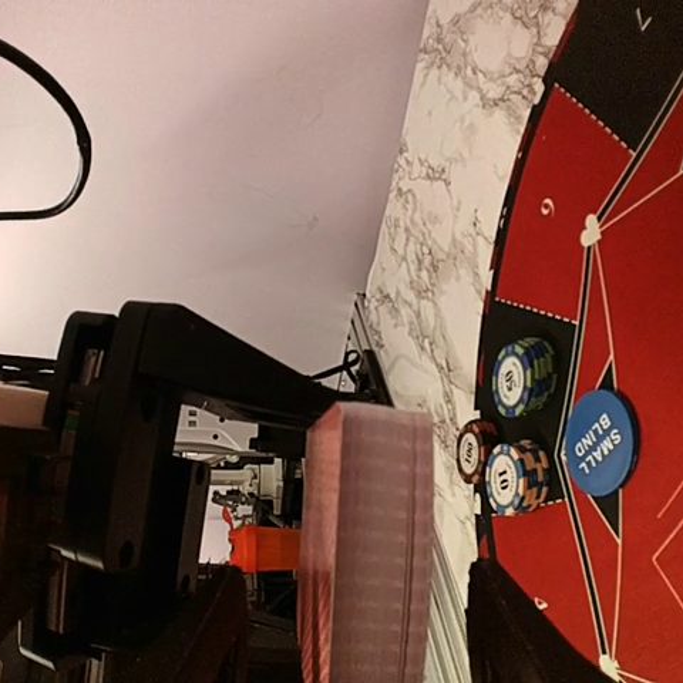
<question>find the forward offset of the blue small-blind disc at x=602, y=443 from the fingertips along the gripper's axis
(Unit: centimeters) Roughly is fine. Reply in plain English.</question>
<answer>It's 9 centimetres.</answer>
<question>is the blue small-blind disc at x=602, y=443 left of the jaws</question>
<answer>nope</answer>
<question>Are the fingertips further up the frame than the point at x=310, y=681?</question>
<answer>Yep.</answer>
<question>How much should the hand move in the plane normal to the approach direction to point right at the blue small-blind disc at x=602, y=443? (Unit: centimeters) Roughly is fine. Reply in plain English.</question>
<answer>Shift 11 centimetres to the right and 4 centimetres down.</answer>
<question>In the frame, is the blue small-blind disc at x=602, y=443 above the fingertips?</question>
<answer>Yep.</answer>
